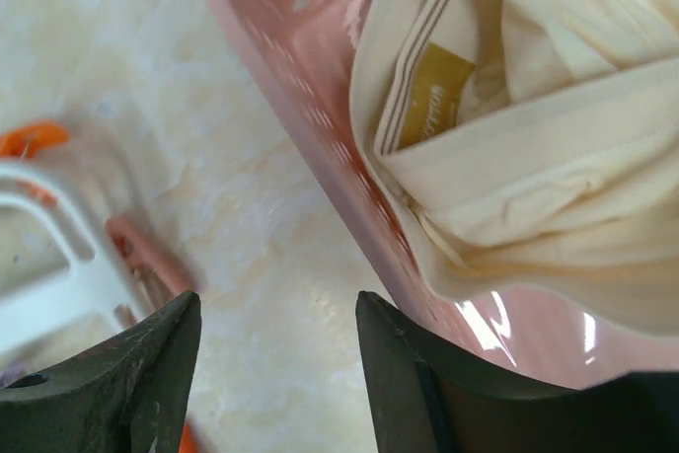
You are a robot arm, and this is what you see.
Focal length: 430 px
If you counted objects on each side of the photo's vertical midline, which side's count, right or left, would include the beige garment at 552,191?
Right.
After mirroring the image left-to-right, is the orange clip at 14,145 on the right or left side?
Right.
